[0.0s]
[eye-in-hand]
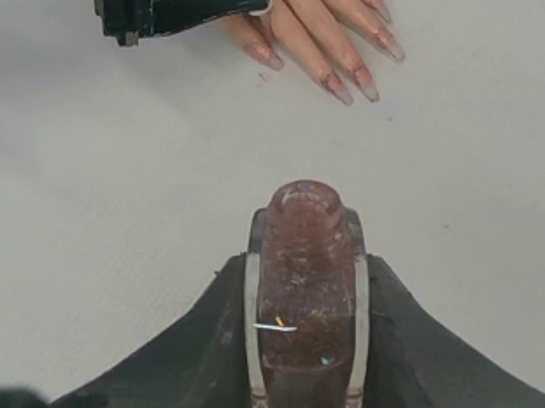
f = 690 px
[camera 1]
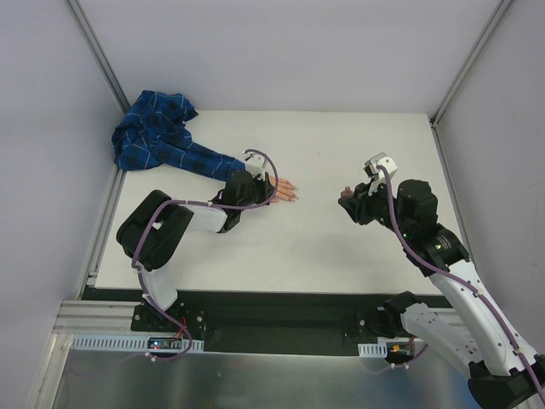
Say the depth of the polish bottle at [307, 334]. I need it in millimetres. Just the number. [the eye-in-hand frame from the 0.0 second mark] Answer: 110
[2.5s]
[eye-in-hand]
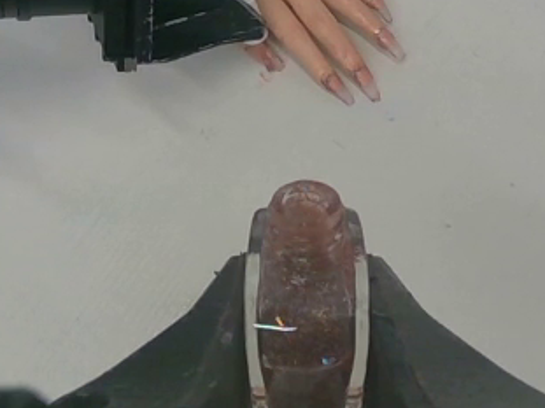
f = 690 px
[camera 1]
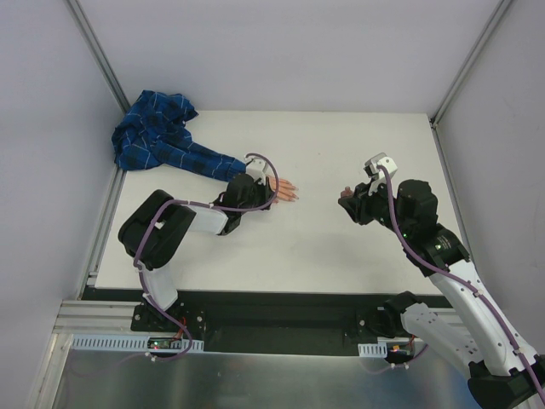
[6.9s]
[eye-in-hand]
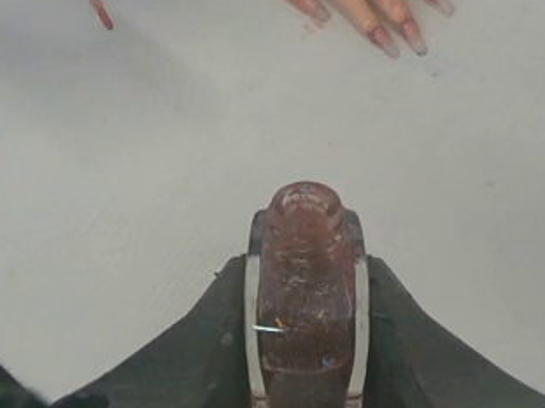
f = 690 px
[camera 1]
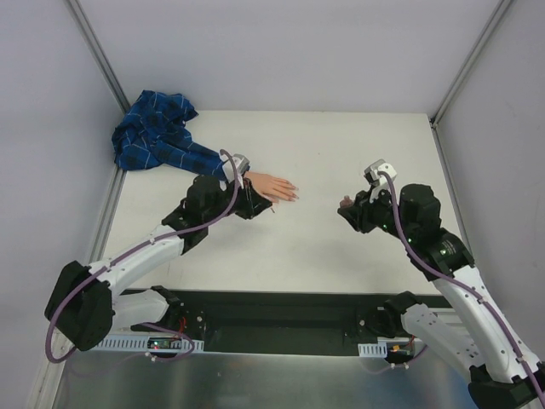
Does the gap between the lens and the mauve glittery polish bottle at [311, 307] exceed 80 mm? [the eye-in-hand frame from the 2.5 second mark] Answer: Yes.
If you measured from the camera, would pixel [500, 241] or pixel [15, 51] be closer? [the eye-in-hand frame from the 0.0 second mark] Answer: pixel [500, 241]
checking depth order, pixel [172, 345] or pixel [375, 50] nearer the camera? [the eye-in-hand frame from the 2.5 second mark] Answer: pixel [172, 345]
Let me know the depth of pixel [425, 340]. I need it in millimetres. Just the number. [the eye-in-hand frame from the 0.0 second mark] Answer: 96
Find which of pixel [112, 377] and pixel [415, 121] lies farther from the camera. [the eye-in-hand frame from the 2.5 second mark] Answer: pixel [415, 121]
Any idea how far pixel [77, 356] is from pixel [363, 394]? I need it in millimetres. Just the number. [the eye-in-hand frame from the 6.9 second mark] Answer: 322
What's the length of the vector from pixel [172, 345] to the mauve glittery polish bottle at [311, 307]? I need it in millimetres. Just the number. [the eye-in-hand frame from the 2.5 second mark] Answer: 25
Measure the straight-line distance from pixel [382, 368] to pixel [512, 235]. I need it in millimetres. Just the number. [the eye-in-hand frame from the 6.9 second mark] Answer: 304
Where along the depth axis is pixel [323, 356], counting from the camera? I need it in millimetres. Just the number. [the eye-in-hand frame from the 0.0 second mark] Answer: 112
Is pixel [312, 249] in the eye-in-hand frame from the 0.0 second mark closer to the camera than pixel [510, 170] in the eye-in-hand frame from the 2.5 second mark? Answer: Yes.
